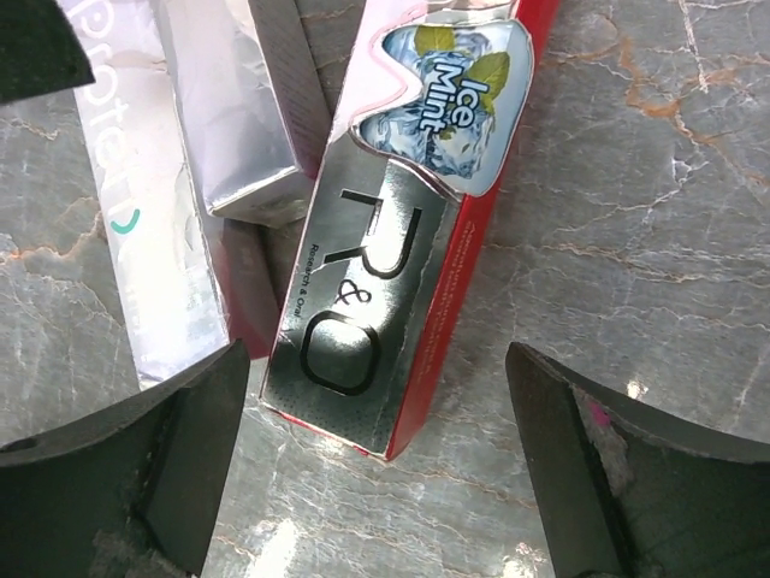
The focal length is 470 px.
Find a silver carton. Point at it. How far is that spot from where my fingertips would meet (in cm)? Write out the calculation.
Where the fingertips would meet: at (376, 355), depth: about 14.9 cm
Silver carton: at (253, 111), depth: about 14.6 cm
Ahead = object depth - fingertip depth = 14.6 - 14.9 = -0.3 cm
Right of the fingertips: about -3.9 cm
Down from the fingertips: about -7.6 cm
Distance = sqrt(ahead^2 + right^2 + down^2) = sqrt((-0.3)^2 + (-3.9)^2 + (-7.6)^2) = 8.5 cm
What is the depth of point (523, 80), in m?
0.132
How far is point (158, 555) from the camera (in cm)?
9.0
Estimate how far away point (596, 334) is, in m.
0.157
